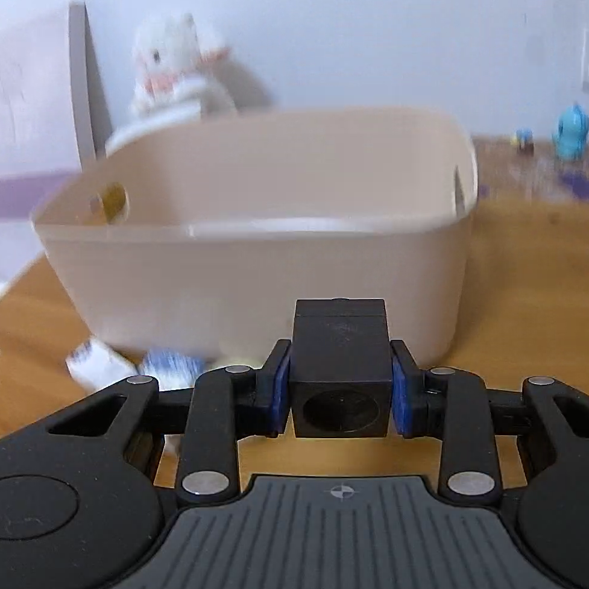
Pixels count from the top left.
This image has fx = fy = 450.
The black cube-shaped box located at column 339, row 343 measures three centimetres across.
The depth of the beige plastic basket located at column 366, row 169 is forty centimetres.
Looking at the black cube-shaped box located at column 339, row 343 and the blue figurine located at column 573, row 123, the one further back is the blue figurine.
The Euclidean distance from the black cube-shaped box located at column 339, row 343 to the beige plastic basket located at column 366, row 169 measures twenty-nine centimetres.
